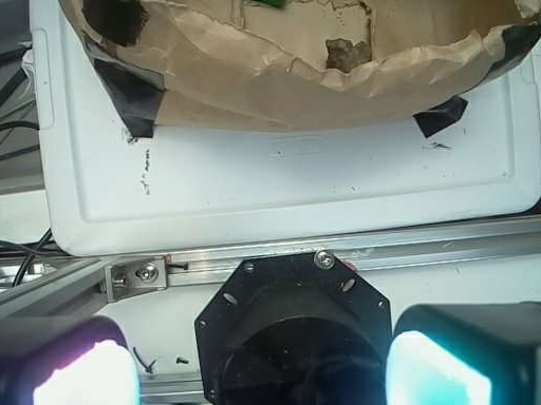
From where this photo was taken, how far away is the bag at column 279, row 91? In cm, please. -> 18.1 centimeters
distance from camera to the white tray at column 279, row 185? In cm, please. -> 29.2 centimeters
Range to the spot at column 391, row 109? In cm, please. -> 20.1 centimeters
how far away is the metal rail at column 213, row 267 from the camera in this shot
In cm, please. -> 29.0 centimeters
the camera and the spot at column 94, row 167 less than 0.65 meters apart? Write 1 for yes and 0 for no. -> 1
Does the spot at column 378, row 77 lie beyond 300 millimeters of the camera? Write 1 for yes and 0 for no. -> 0
